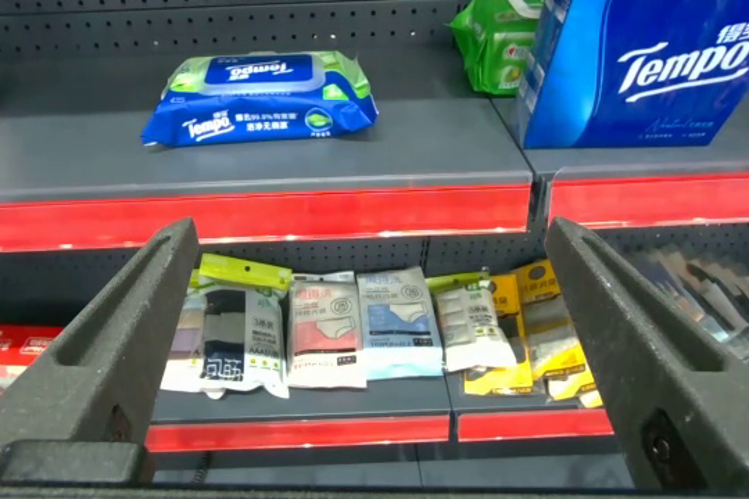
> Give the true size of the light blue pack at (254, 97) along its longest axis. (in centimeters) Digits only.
18.1
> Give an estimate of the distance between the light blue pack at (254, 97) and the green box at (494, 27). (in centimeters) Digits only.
23.6
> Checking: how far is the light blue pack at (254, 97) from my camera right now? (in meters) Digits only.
0.385
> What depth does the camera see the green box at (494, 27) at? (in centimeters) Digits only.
42.8
